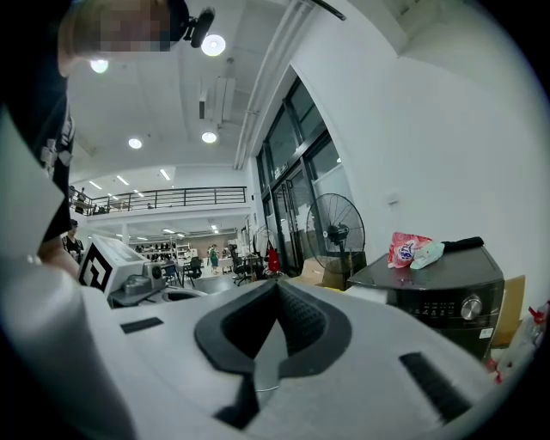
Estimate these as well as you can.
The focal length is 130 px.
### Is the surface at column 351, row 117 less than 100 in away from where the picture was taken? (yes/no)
Yes

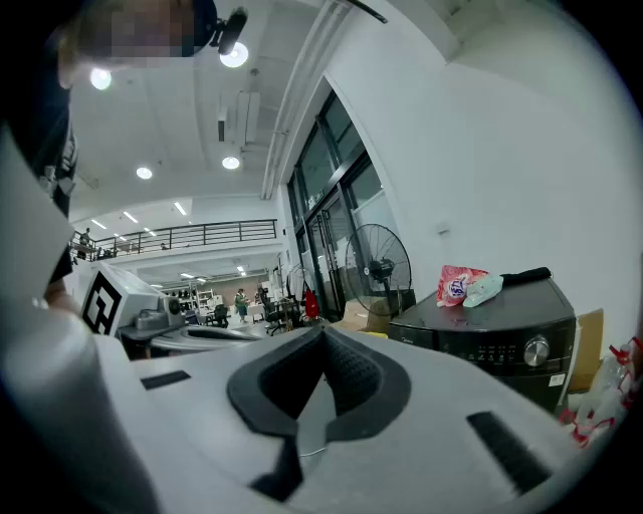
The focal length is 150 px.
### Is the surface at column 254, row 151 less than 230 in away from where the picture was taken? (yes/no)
Yes

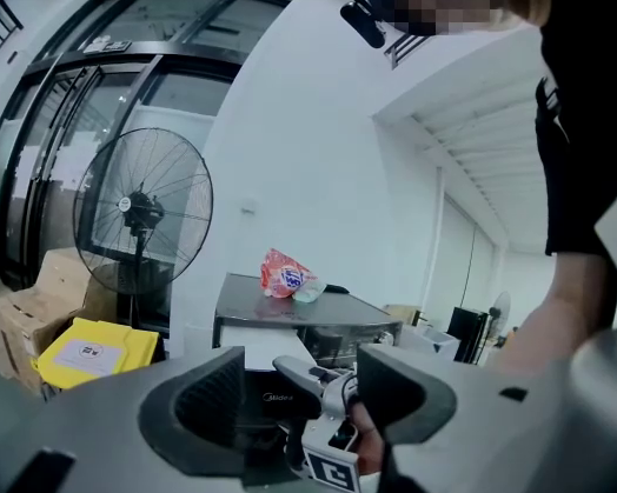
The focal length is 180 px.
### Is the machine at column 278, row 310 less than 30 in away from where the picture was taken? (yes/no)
Yes

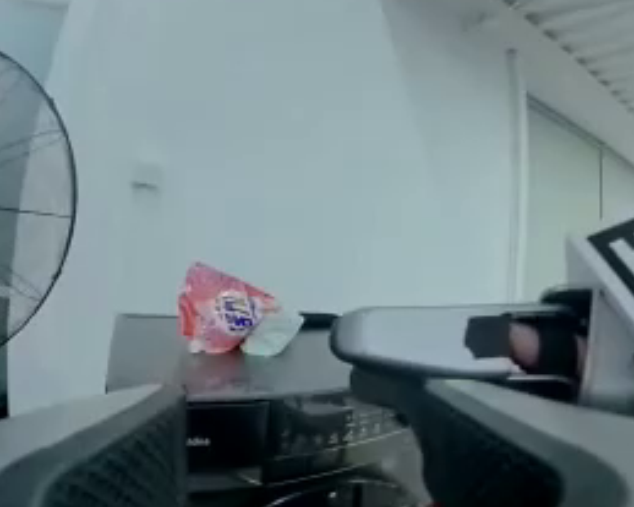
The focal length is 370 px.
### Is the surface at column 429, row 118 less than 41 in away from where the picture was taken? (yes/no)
No

